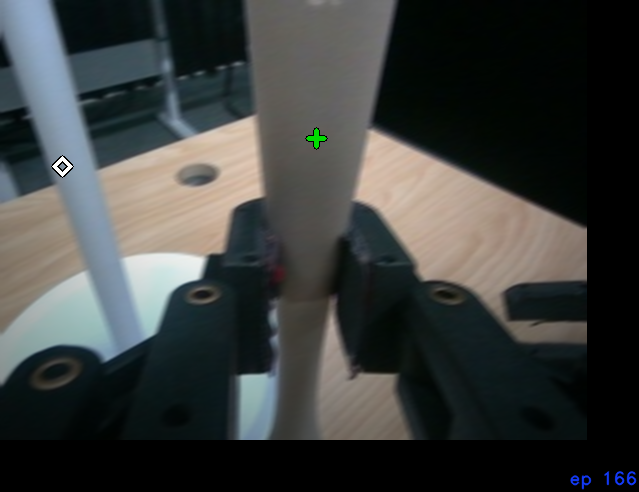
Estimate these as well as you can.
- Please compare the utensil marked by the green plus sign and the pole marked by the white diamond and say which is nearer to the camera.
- The utensil.
